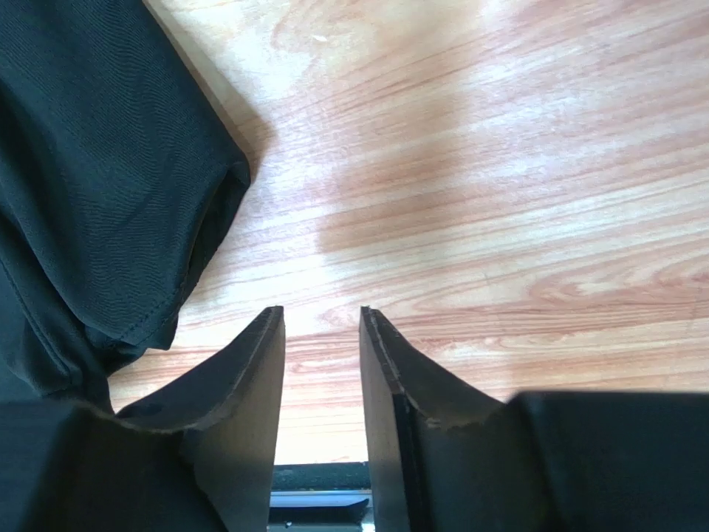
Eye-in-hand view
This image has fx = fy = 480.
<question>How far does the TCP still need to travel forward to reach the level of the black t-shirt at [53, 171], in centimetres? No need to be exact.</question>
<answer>Looks like 6 centimetres.</answer>
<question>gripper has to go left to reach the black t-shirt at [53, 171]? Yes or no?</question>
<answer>Yes.</answer>
